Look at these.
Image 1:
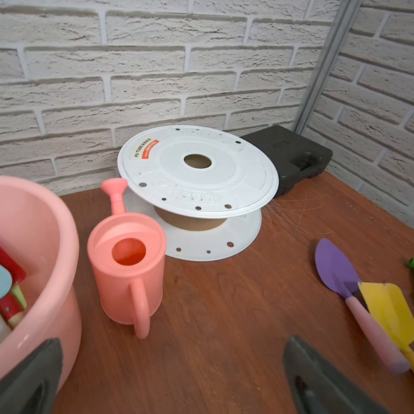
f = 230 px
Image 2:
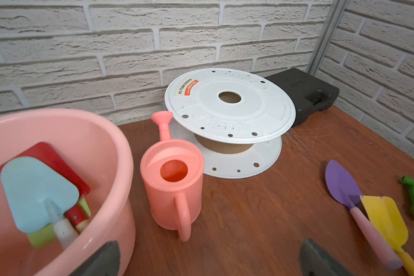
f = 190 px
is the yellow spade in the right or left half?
right
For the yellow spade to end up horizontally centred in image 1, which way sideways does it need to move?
left
